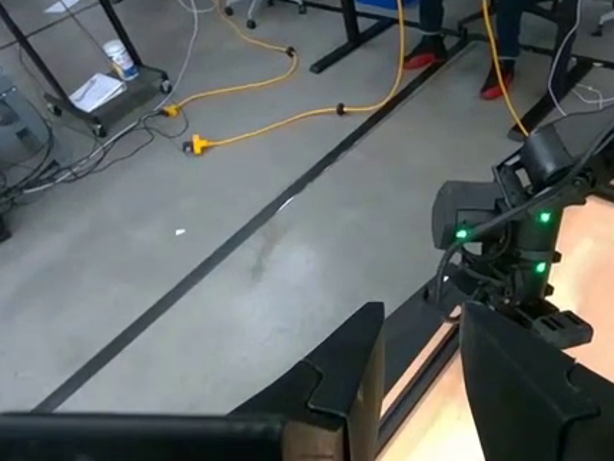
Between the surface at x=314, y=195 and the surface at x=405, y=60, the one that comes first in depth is the surface at x=314, y=195.
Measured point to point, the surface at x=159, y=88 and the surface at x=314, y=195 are 1.59 m apart.
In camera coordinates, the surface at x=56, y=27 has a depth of 4.11 m.
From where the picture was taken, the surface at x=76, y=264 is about 2.27 m away.
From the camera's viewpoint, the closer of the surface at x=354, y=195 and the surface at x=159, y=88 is the surface at x=354, y=195.
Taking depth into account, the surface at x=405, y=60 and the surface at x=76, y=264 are 2.10 m apart.
